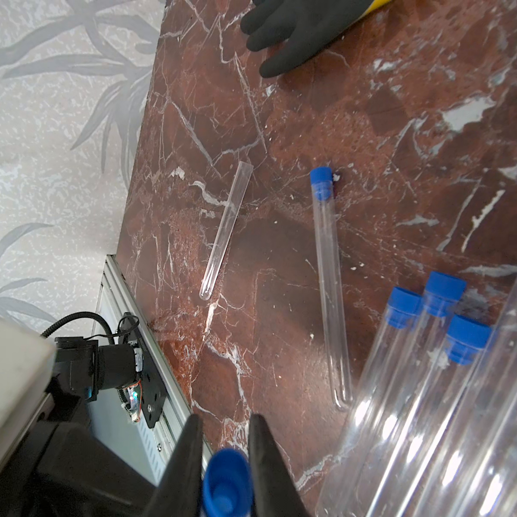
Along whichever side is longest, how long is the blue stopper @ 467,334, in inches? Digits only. 0.8
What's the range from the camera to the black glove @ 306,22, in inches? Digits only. 8.5
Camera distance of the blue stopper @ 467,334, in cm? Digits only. 13.9
